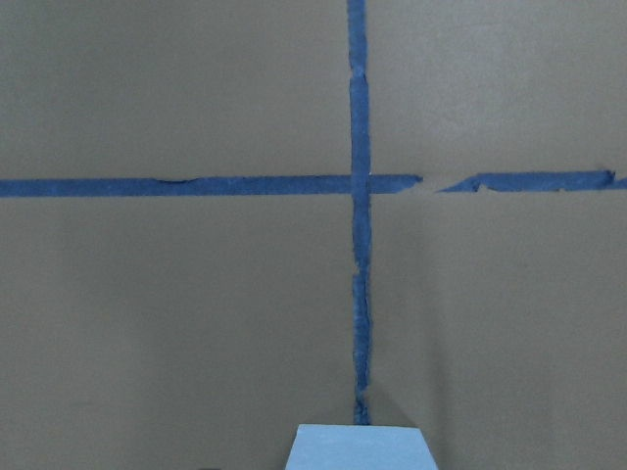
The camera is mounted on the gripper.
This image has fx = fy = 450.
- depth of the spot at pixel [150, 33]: 25.4 centimetres
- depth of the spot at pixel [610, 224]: 22.9 centimetres
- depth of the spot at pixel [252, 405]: 23.4 centimetres
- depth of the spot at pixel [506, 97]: 23.9 centimetres
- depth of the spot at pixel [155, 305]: 24.1 centimetres
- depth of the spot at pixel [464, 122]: 23.9 centimetres
